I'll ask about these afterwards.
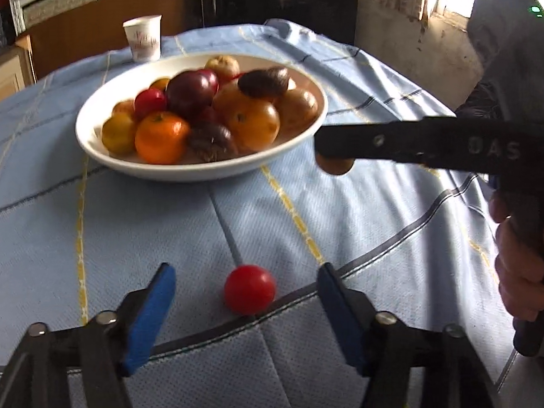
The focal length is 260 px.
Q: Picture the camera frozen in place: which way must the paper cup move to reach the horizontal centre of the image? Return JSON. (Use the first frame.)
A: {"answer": "right"}
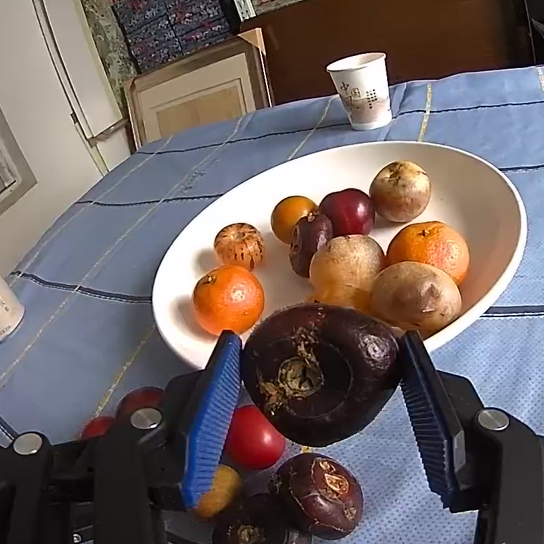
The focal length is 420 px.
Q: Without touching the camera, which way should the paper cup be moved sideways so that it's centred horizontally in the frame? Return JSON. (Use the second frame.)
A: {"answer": "left"}
